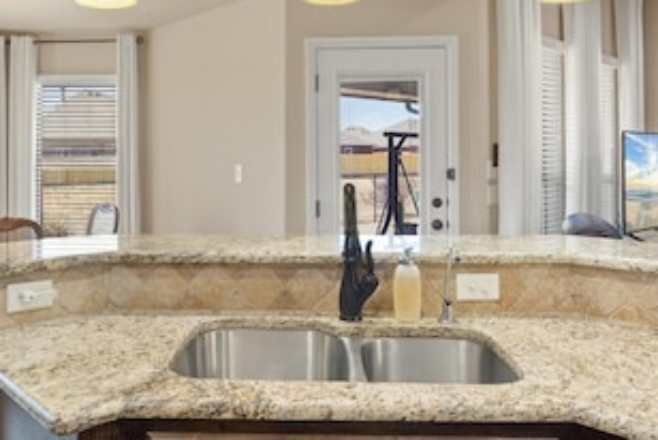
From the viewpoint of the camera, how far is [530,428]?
4.06ft

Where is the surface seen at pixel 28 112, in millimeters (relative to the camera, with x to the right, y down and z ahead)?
(-2606, -937, 5304)

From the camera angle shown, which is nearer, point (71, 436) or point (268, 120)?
point (71, 436)

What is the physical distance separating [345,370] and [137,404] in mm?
696

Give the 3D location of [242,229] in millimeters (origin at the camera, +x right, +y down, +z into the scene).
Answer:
(-641, 59, 4636)

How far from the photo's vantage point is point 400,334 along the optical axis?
1.75m

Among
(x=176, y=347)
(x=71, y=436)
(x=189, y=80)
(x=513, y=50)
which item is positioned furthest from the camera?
(x=189, y=80)

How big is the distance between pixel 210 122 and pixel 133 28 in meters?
1.26

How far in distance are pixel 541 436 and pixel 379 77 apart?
318 cm

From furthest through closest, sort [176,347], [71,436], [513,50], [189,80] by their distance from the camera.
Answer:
[189,80], [513,50], [176,347], [71,436]

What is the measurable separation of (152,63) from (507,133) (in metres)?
3.05

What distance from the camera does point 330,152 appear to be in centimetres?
418

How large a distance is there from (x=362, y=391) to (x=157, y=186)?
14.8 ft

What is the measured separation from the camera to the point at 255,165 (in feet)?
14.6

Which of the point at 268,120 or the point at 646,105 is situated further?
the point at 646,105

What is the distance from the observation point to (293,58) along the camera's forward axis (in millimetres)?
4113

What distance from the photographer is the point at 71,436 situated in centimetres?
119

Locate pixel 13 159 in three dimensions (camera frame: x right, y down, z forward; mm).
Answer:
(-2715, -527, 5291)

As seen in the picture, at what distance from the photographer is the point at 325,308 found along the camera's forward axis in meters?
1.88

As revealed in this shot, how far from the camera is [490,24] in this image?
4139mm

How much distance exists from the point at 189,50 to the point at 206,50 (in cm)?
26

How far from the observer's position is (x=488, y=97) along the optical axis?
4.12 metres

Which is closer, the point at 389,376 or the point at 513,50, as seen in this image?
the point at 389,376
